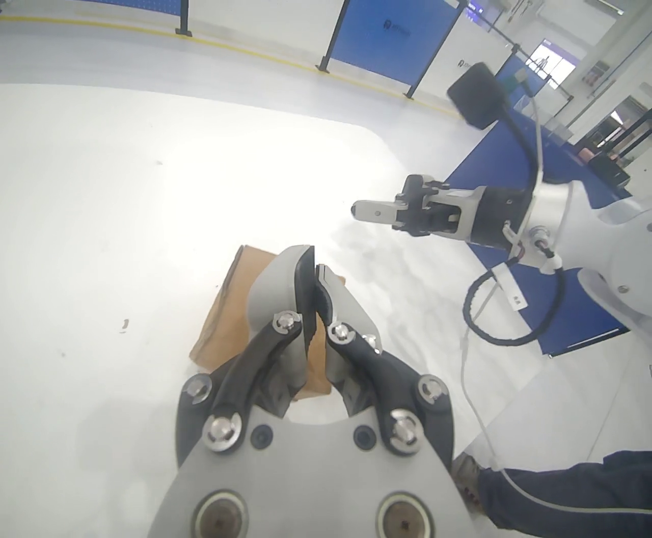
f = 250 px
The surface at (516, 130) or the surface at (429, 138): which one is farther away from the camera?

surface at (429, 138)

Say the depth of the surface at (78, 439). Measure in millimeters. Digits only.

144

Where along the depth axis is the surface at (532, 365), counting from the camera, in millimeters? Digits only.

334

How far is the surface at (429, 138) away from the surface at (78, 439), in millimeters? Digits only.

3439

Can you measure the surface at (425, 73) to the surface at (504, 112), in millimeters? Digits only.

3999

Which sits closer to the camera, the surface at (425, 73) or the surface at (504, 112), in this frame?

surface at (504, 112)

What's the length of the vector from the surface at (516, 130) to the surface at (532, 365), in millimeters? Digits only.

332

